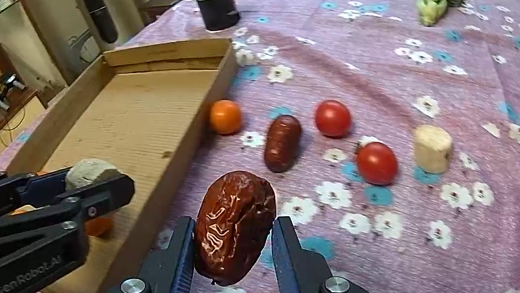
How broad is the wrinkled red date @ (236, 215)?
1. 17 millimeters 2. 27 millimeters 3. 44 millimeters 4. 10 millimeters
2
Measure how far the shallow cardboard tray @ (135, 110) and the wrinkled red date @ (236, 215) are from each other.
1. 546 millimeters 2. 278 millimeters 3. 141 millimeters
2
